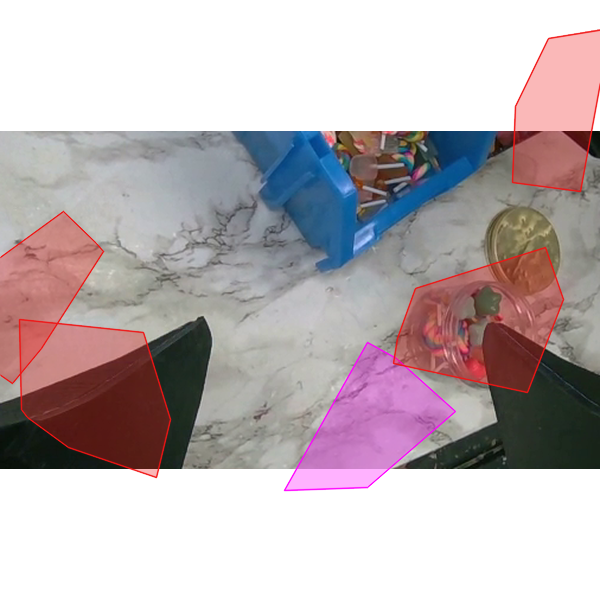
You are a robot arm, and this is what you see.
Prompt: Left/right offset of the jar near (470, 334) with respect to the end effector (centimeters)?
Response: right by 8.6 centimeters

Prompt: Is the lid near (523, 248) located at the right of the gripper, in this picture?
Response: yes

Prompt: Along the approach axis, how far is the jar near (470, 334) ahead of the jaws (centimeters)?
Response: 11.2 centimeters

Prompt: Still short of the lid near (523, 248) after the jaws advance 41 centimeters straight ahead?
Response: no

